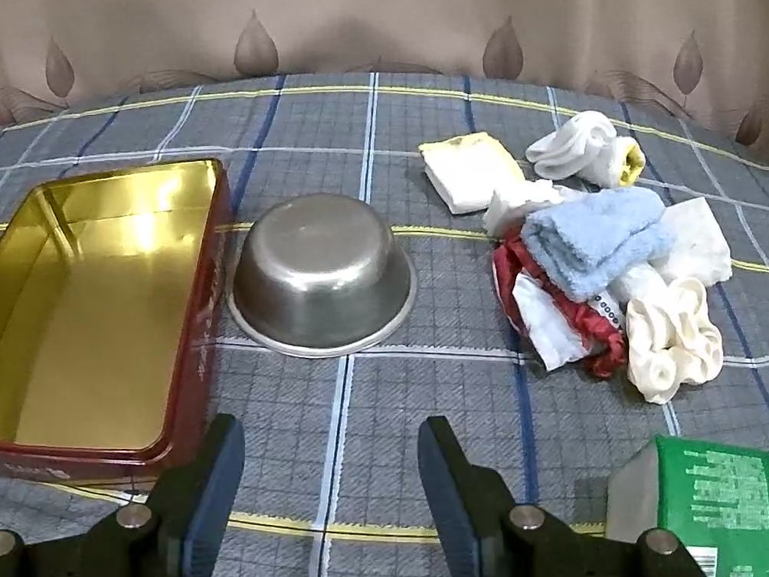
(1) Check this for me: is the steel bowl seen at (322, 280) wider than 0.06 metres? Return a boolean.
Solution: True
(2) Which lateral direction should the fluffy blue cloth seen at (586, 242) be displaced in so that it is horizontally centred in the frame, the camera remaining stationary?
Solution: Left.
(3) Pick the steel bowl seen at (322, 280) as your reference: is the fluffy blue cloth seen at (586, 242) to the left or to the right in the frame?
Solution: Right.
